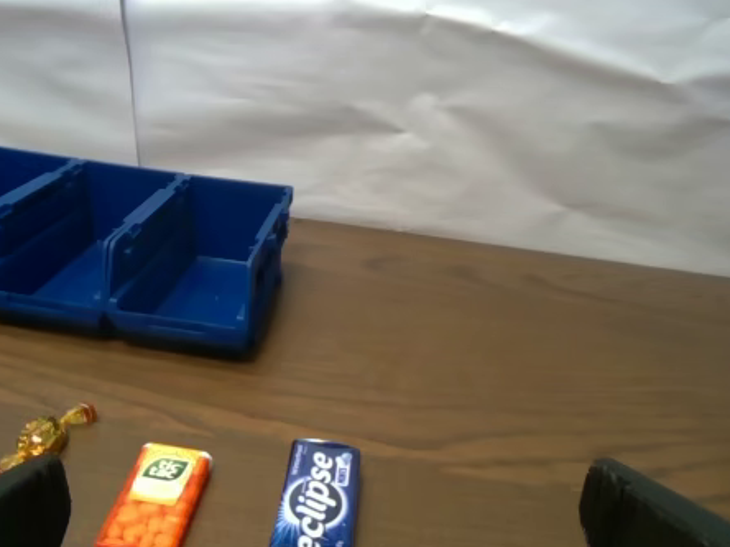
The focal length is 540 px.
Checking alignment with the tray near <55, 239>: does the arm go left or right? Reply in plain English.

The lateral correction needed for the tray near <55, 239> is to the left.

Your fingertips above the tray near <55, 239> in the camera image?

No.

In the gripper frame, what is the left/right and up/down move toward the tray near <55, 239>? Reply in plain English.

The in-plane displacement from the gripper axis to the tray near <55, 239> amounts to 23.9 cm left and 10.1 cm down.

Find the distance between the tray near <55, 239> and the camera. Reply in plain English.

The camera depth at the tray near <55, 239> is 45.2 cm.

